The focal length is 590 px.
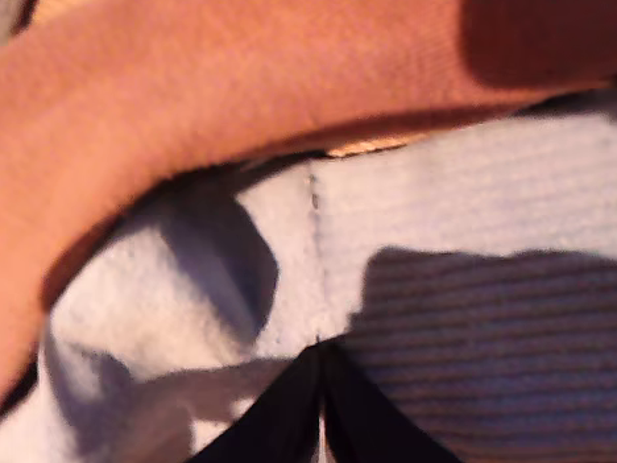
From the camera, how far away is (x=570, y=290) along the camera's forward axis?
110mm

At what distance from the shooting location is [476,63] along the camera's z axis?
103mm

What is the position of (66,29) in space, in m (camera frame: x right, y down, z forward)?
(-0.048, -0.040, 0.120)

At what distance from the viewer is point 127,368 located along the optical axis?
0.136 meters

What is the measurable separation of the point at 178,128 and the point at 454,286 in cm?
6.1

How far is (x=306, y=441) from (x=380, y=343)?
28 mm

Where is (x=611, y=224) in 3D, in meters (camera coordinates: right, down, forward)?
(0.054, -0.001, 0.107)

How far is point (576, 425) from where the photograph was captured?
0.354 ft

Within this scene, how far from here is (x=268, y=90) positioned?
108 millimetres

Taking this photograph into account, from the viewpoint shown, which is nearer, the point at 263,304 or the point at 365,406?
the point at 365,406

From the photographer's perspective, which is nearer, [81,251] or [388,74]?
[388,74]

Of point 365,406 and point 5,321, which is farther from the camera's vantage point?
point 5,321

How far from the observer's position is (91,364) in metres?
0.136

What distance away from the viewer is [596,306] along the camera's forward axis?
0.108 m

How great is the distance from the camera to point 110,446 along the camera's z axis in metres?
0.142

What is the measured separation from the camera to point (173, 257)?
0.122 m

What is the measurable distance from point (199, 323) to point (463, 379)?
0.055 metres

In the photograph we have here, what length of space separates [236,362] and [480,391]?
2.04 inches

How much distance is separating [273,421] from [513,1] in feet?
0.259

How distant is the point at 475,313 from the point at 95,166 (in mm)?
80

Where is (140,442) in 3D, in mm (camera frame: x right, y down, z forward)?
(-40, 50, 142)
